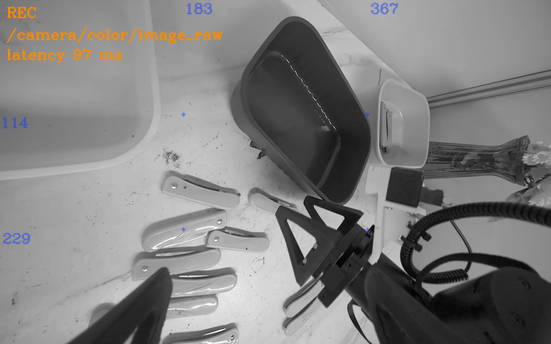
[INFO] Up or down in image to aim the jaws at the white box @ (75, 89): up
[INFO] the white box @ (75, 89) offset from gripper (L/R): 186 millimetres left
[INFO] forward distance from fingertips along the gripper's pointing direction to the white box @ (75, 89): 134 millimetres
